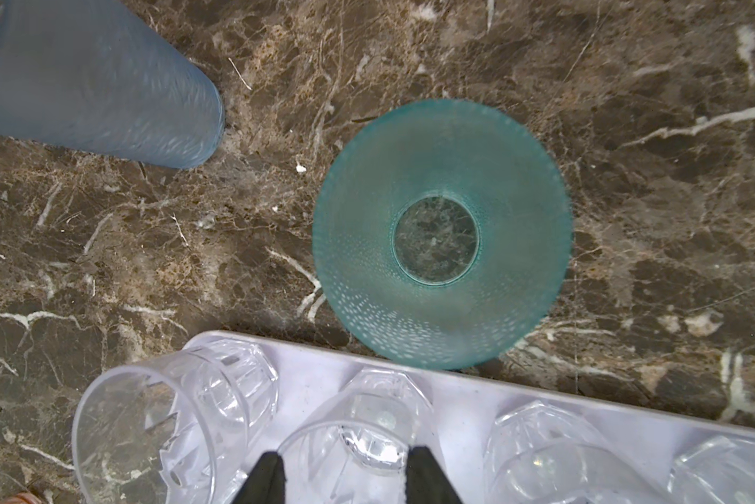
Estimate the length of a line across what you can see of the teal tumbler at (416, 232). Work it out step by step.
Actual size ≈ 8.0 cm
Edge pixels: (313, 226), (571, 241)
Apparent size = √((571 − 313)² + (241 − 226)²) = 258 px
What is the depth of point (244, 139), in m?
0.254
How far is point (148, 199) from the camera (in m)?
0.276
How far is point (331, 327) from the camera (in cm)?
24.5
